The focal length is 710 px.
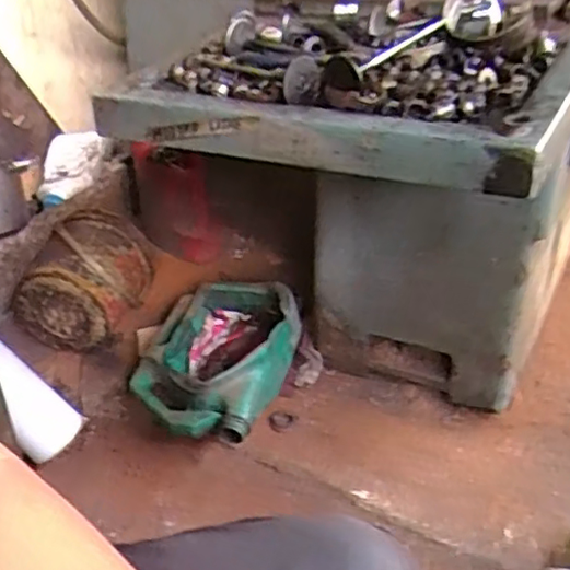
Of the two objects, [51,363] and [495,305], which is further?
[51,363]

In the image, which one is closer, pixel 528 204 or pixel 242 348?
pixel 528 204

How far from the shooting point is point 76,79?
1602mm

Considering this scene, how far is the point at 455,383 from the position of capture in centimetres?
111.4

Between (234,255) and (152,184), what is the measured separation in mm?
231

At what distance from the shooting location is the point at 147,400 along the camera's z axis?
1.085 m

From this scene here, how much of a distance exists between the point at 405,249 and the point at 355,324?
16.6 centimetres

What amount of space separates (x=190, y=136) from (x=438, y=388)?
2.208ft

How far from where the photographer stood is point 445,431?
1.115m

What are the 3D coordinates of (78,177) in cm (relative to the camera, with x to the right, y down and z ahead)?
(-44.0, -22.8, 152.0)

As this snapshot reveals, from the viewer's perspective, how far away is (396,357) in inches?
45.49

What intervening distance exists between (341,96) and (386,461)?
63.4 cm

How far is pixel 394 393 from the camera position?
3.802ft

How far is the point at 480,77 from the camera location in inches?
24.31

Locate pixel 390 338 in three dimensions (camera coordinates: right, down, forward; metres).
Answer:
(0.167, 0.086, 1.138)

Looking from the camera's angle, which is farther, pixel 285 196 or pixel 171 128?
pixel 285 196

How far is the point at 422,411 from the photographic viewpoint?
1.137 m

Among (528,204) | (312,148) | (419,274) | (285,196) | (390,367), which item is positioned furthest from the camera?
(285,196)

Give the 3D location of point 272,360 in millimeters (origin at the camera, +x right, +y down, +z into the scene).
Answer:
(-18, 115, 1082)

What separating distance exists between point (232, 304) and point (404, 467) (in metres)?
0.407

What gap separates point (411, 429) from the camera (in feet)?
3.643

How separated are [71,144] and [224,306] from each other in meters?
0.632

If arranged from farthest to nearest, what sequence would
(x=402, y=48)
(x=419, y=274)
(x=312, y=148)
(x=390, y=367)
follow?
(x=390, y=367) > (x=419, y=274) > (x=402, y=48) > (x=312, y=148)
